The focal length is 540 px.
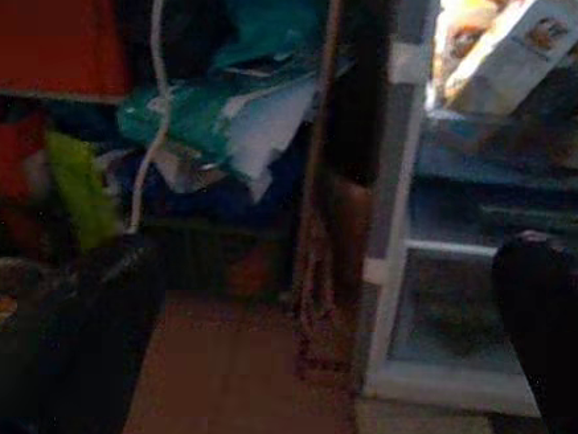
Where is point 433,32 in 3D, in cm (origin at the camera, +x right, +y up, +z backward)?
(12.3, 15.7, -46.0)

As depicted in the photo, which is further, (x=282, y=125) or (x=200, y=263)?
(x=200, y=263)

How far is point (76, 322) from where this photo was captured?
67mm

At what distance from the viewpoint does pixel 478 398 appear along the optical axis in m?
0.799

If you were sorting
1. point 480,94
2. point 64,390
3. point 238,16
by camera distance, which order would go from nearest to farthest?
point 64,390 < point 480,94 < point 238,16

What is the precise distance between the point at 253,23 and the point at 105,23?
19.3 centimetres

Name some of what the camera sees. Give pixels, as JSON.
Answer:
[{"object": "orange box", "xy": [15, 0]}]

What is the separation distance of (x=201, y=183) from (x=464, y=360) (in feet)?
1.572

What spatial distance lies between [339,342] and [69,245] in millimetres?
513

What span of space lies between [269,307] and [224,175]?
0.298m

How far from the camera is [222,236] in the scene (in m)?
0.879

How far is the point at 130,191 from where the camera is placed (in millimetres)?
881

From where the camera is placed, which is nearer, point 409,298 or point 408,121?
point 408,121

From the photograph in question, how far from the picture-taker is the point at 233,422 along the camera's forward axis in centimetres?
86.7

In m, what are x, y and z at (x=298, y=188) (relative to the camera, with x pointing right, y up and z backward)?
(0.016, 0.045, -0.869)

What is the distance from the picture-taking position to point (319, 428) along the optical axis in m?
0.862

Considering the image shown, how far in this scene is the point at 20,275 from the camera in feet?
3.239

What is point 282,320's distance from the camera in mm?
998
